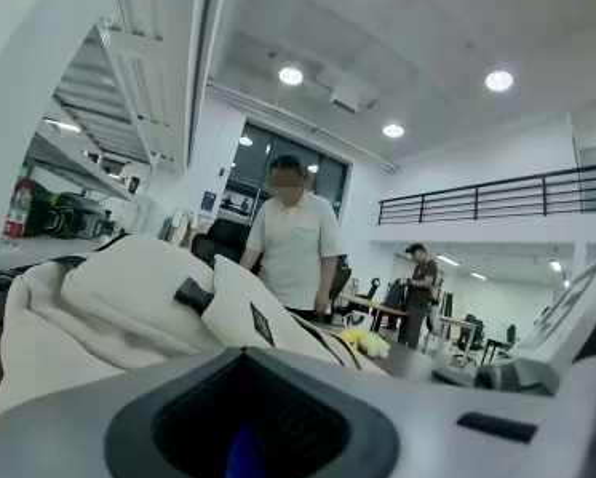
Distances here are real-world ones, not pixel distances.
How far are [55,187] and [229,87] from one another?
16.680ft

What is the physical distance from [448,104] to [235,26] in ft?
17.57

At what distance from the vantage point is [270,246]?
1367mm

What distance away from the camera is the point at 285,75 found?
468.1cm

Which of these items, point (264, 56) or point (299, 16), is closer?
point (299, 16)

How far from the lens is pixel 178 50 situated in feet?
4.82

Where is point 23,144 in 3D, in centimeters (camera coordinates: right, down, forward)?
(-58.5, -21.2, 28.8)

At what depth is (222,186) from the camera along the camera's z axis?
218.64 inches

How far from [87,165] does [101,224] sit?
0.85 m

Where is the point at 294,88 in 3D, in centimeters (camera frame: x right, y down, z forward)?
(6.1, -401.5, 588.1)

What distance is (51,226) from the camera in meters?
0.84

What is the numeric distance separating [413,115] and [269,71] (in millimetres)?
3965

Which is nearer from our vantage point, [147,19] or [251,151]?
[147,19]

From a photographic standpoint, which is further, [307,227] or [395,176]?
[395,176]

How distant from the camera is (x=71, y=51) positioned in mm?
322

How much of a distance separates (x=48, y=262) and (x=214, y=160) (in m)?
5.97

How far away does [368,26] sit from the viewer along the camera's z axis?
12.893ft

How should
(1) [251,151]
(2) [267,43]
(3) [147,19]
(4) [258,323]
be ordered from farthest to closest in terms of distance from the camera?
(1) [251,151]
(2) [267,43]
(3) [147,19]
(4) [258,323]

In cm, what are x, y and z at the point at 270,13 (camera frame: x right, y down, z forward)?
(-30.3, -469.4, 389.4)

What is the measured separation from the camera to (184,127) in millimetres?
2806

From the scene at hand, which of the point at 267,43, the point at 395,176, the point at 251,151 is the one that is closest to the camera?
the point at 267,43

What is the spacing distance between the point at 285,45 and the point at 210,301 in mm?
6393

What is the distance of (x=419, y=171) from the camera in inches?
261.62
